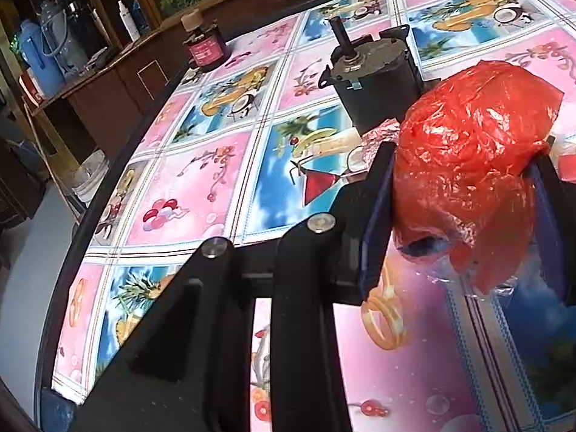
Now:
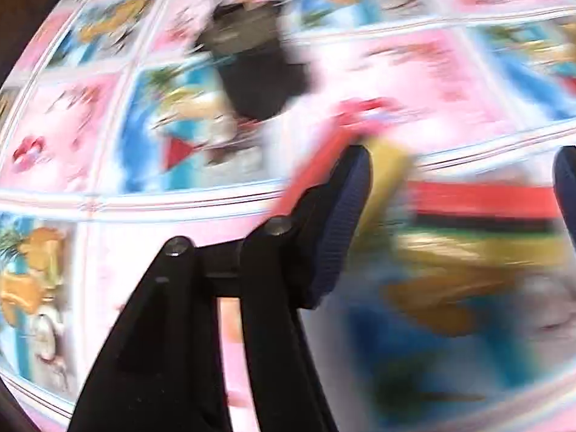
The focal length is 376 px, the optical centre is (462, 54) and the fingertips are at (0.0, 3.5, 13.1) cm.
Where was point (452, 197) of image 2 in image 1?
out of view
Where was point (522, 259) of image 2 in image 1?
out of view
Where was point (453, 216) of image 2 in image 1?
out of view
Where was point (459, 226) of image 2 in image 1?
out of view
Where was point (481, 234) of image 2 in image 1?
out of view
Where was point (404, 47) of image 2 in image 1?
[526, 52]
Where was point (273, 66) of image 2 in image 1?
[405, 89]
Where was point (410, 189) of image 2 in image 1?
[560, 165]
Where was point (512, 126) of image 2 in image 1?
out of view
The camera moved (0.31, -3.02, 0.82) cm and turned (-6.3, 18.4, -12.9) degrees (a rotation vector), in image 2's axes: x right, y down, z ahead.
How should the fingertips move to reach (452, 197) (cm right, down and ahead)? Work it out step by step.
Match in image 1: out of view, so can't triangulate
Depth by eye ~ 18.1 cm
Right of the camera ~ -0.5 cm
Down from the camera ~ 7.2 cm
From the fingertips = (right, down, depth) - fingertips = (-0.5, 7.2, 18.1) - (0.0, 3.5, 13.1) = (-0.5, 3.7, 5.0) cm
Between the fingers? no
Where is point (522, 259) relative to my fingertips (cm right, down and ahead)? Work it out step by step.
Match in image 1: out of view, so can't triangulate
Depth by eye ~ 16.0 cm
Right of the camera ~ 2.9 cm
Down from the camera ~ 9.8 cm
From the fingertips = (right, down, depth) - fingertips = (2.9, 9.8, 16.0) - (0.0, 3.5, 13.1) = (2.9, 6.3, 2.9) cm
Between the fingers? no
